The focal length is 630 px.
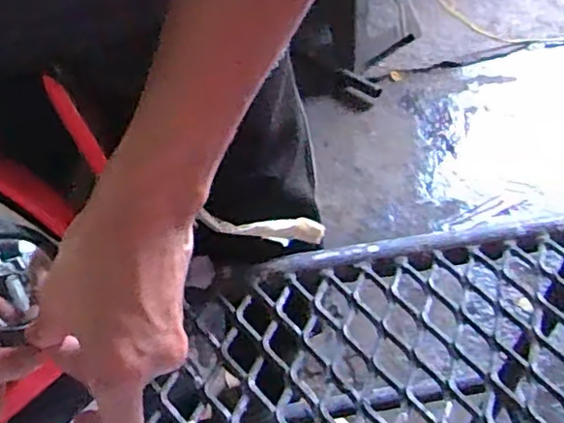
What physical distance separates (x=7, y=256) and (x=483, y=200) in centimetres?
102.7

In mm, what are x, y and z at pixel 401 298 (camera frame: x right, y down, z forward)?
(83, 61, 440)

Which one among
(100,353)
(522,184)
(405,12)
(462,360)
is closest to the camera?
(100,353)

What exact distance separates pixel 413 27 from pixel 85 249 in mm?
1454

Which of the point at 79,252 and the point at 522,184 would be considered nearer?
the point at 79,252

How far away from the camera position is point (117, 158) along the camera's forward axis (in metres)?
0.270

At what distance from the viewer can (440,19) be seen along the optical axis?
1.598m

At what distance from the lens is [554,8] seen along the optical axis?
1718mm

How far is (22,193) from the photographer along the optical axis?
32.7 cm

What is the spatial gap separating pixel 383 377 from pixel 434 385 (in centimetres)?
3.2

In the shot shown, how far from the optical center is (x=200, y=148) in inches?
10.75

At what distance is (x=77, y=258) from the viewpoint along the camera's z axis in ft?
0.906

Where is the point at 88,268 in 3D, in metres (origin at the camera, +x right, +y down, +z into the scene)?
(-0.085, 0.025, 0.274)

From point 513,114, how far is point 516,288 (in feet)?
3.526

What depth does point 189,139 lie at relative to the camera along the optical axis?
0.270 meters

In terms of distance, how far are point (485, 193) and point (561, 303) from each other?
33.18 inches

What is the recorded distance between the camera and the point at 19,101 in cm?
34.2

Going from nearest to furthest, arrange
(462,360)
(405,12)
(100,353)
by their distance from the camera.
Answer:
(100,353), (462,360), (405,12)

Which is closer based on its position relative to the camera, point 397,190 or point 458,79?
point 397,190

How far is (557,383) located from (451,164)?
36.82 inches

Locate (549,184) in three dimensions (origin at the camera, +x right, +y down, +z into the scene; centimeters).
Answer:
(51.5, -5.1, 123.8)

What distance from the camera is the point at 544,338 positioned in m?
0.415
